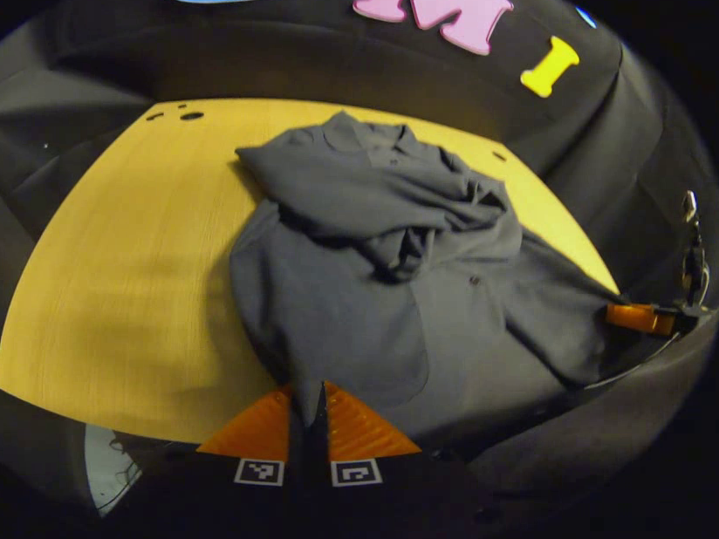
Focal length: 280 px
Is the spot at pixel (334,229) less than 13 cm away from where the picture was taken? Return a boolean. False
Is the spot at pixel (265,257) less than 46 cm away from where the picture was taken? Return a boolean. True
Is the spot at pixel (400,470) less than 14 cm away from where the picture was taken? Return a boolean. True
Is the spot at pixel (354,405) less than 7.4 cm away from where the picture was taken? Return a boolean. False
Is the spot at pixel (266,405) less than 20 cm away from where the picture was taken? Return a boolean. True
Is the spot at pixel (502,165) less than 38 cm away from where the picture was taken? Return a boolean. False
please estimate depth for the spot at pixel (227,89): ~48.5 cm.
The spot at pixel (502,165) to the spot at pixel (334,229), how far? ~67.1 cm.
